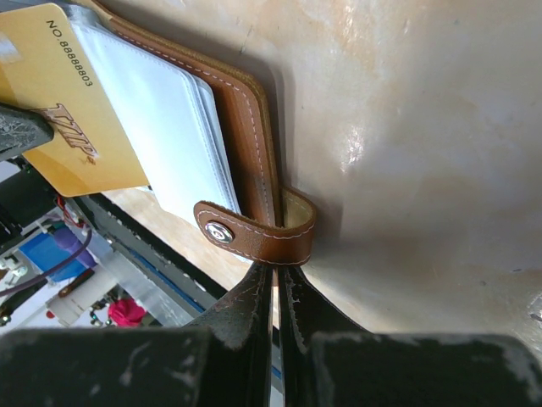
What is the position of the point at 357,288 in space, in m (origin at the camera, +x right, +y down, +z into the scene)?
(0.030, 0.030, 0.126)

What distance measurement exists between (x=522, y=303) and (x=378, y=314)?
0.181 ft

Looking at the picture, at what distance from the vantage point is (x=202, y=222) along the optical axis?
117 millimetres

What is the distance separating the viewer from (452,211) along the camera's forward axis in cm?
7.7

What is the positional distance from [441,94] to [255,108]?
0.045 metres

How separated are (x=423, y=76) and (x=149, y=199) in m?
0.213

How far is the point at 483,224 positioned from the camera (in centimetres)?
7.3

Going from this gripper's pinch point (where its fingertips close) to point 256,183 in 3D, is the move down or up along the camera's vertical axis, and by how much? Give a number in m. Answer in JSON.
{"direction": "up", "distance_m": 0.028}

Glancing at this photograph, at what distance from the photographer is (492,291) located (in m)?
0.083

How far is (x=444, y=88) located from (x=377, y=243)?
52 millimetres

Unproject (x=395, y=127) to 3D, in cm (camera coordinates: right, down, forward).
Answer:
(2.5, -1.5, 7.3)

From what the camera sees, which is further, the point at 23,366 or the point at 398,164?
the point at 398,164

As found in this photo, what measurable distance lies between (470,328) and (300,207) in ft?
0.192

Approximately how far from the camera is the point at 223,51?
95 millimetres

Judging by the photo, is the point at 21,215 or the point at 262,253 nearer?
the point at 262,253

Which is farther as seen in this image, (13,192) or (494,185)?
(13,192)

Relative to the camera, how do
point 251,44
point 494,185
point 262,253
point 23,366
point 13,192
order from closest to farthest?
point 23,366 → point 494,185 → point 251,44 → point 262,253 → point 13,192

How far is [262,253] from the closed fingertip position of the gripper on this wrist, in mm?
38

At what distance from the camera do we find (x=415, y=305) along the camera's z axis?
10.9 centimetres

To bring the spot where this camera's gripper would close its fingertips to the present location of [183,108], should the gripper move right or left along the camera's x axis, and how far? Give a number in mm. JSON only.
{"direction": "left", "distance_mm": 28}

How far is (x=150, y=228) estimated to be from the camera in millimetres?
299

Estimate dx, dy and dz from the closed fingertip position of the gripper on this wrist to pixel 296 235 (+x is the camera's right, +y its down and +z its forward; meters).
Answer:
(0.005, -0.012, -0.044)

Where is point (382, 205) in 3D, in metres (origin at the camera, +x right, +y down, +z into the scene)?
(0.028, 0.001, 0.090)

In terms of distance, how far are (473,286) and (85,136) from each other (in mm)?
157

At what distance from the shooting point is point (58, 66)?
13.6 centimetres

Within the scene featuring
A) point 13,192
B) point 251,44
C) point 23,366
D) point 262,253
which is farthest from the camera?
point 13,192

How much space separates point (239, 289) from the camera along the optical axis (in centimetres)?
10.1
